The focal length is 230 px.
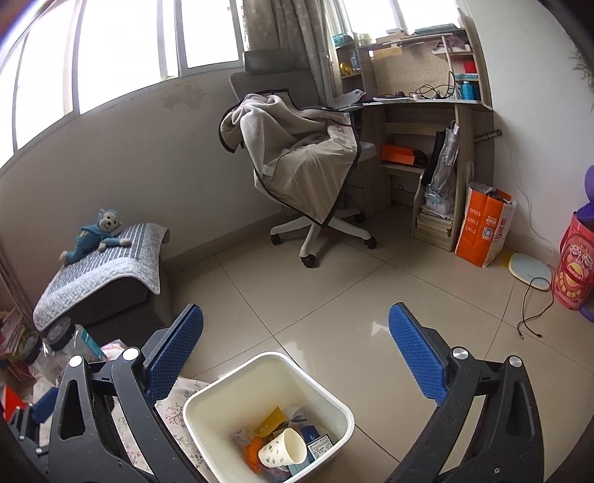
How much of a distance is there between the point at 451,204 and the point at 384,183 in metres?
0.592

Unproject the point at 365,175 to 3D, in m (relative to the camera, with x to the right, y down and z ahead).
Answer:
(0.401, -0.401, 1.281)

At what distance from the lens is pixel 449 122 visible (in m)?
0.888

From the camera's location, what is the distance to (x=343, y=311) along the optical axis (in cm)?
78.0

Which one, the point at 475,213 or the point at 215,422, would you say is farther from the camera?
the point at 475,213

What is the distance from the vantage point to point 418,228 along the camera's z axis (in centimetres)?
106.8

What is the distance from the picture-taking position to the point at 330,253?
43.76 inches

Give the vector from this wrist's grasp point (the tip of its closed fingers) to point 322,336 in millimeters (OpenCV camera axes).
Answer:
(79, 269, 574)

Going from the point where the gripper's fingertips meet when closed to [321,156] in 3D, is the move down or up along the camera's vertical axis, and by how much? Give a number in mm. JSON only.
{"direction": "up", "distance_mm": 343}

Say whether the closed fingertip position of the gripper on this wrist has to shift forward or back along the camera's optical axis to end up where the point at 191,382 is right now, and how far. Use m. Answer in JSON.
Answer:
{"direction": "forward", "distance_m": 0.315}

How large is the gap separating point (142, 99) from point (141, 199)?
0.544 metres

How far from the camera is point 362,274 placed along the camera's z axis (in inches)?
36.82

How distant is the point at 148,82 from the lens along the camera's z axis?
0.811m

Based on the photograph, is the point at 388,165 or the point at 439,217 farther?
the point at 388,165

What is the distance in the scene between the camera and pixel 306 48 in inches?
39.83

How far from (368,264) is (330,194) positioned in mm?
379

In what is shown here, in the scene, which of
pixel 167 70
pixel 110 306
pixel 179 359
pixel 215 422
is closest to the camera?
pixel 179 359

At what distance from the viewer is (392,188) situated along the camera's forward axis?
152.4 centimetres

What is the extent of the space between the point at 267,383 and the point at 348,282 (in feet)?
1.965

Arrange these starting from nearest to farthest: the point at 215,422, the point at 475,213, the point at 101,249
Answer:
the point at 215,422 < the point at 101,249 < the point at 475,213

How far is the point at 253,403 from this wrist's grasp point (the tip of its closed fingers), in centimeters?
39.5

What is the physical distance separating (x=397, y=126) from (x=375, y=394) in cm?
136.4

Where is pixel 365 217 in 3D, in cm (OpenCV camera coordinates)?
(42.2, -16.0, 138.0)

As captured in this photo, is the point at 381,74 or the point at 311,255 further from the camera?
the point at 381,74

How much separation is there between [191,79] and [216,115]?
0.271m

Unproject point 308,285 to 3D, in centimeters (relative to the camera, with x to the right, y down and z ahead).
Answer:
(4.4, 17.5, 93.5)

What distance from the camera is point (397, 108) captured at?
1137 mm
